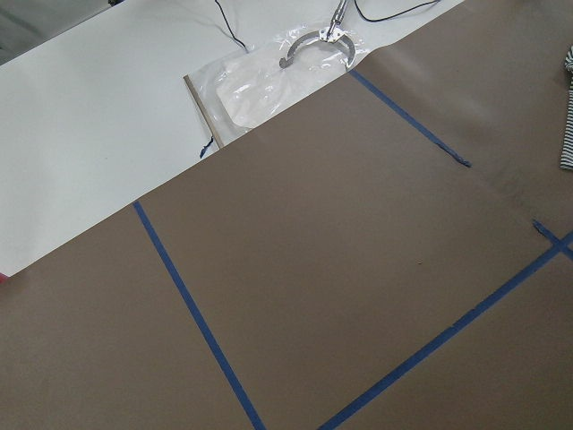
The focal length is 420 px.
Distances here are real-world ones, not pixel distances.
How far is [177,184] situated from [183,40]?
498mm

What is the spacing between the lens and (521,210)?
519mm

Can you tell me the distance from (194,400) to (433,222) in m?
0.357

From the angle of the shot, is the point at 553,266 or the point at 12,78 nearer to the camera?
the point at 553,266

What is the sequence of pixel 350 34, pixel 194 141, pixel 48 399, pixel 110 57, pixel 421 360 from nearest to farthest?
1. pixel 421 360
2. pixel 48 399
3. pixel 194 141
4. pixel 350 34
5. pixel 110 57

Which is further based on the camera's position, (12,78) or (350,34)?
(12,78)

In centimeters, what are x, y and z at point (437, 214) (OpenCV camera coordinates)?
(19.3, -0.4, 53.4)

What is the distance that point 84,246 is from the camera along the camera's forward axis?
590mm

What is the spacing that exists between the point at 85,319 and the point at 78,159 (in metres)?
0.410

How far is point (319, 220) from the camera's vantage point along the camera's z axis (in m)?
0.556

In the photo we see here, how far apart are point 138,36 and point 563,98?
888mm

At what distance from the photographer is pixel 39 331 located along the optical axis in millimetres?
538

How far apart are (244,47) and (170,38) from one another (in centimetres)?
19.2

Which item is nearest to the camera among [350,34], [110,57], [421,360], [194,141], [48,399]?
[421,360]

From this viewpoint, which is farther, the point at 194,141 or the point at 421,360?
the point at 194,141

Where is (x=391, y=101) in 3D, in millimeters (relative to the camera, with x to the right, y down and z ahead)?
(160, -177, 637)

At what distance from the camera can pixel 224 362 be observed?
48.3 centimetres

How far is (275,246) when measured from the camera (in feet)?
1.794

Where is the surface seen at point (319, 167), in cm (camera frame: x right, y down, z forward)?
(4.6, -7.1, 59.8)

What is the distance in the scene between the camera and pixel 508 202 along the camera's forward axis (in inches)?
20.77

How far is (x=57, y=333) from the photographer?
0.532 meters

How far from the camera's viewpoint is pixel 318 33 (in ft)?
2.877

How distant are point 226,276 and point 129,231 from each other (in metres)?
0.167
